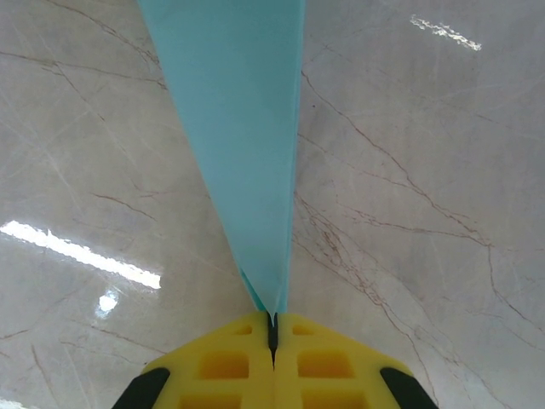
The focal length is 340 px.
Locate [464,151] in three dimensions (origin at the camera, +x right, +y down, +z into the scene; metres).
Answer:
(0.057, -0.016, 0.097)

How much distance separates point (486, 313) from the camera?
0.343 feet

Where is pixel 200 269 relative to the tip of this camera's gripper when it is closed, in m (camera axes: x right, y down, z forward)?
(-0.021, -0.017, 0.004)

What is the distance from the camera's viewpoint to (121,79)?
8.9 centimetres

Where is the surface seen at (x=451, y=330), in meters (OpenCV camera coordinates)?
(0.058, 0.039, 0.105)

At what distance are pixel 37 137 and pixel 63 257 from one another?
0.034m

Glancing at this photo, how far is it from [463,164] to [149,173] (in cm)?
9.0

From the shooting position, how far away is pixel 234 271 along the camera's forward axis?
0.098 m

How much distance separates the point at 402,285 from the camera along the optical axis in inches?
4.00

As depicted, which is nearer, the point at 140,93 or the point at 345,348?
the point at 345,348

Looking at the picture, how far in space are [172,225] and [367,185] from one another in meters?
0.057

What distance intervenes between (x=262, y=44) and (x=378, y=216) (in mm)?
58

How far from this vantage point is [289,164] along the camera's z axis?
9.3 cm

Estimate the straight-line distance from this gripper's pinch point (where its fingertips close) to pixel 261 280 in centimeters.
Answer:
1.5

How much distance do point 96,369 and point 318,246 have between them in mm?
76

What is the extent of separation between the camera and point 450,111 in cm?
9.5

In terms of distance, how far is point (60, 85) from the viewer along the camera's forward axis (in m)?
0.088

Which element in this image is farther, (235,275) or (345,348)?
(235,275)

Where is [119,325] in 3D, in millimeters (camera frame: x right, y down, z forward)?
(-44, 35, 98)

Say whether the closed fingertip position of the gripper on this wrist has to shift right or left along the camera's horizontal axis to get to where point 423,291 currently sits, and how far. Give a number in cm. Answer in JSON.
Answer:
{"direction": "right", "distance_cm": 4.6}

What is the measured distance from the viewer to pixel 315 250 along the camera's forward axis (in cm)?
9.8

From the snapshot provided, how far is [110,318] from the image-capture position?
0.319ft

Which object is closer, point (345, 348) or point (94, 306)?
point (345, 348)

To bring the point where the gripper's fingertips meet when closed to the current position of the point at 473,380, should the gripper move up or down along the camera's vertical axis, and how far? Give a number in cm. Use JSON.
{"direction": "down", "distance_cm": 2.2}

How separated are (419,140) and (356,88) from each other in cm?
2.4
